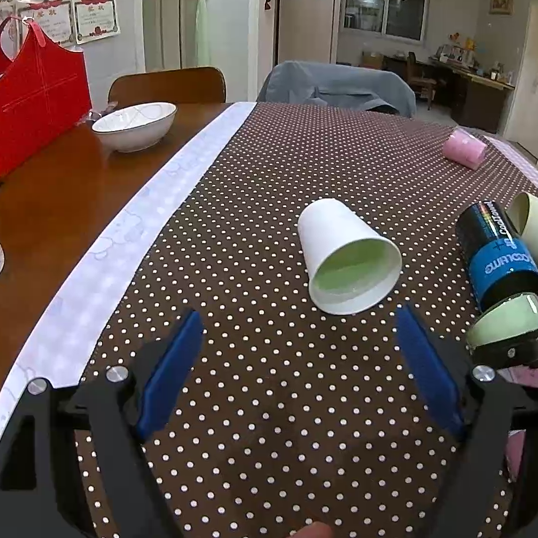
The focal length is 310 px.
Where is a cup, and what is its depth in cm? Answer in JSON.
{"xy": [354, 265], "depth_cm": 24.0}
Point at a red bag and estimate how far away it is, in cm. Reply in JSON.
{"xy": [56, 81], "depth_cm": 51.8}
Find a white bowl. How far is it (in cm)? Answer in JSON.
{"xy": [134, 128], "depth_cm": 43.2}
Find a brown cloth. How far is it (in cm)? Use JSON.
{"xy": [299, 420], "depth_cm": 16.5}
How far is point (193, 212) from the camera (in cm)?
33.4
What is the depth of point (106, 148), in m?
0.49
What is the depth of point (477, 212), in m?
0.27
